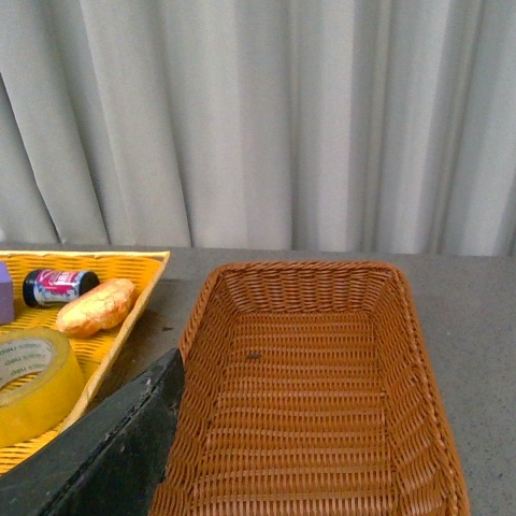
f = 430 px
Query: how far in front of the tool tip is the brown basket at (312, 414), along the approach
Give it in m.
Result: 0.205 meters
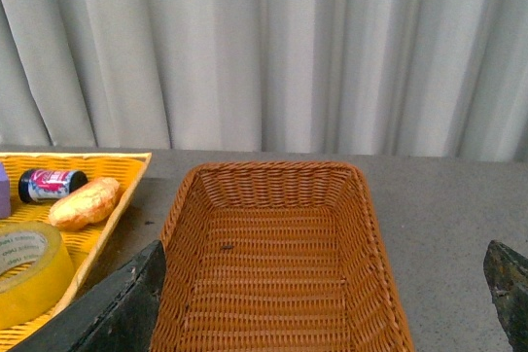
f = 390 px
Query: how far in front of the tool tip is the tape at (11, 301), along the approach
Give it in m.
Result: 0.175 meters
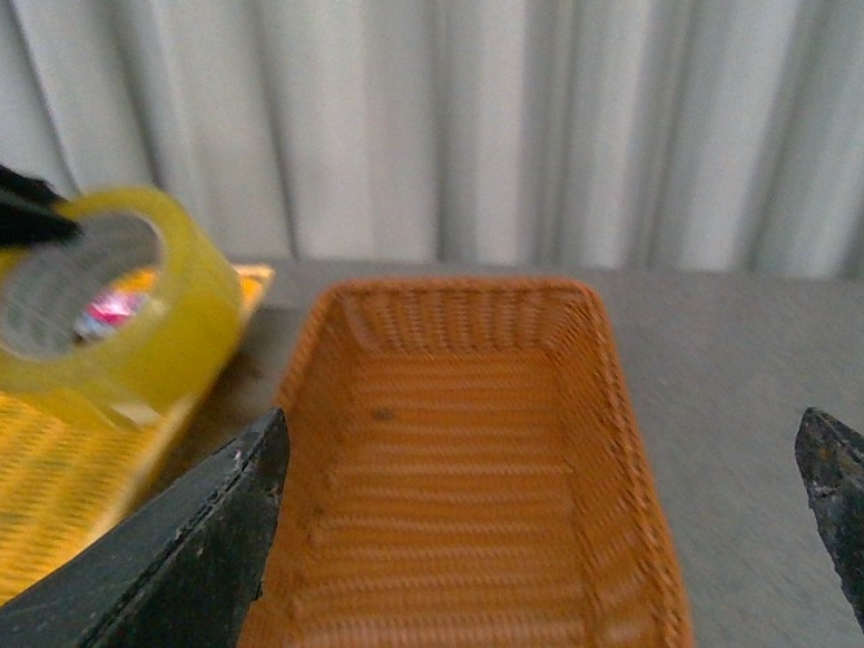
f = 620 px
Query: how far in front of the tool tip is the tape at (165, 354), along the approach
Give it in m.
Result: 0.149 meters
